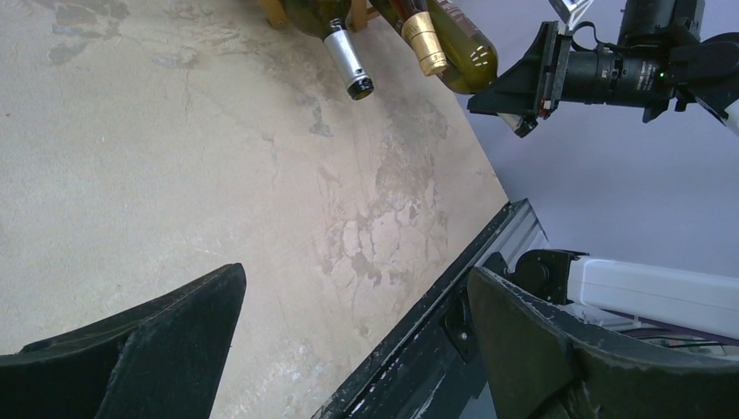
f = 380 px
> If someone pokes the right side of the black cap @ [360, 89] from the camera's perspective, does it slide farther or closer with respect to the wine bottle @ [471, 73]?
farther
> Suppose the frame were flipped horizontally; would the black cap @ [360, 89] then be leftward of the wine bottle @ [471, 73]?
no
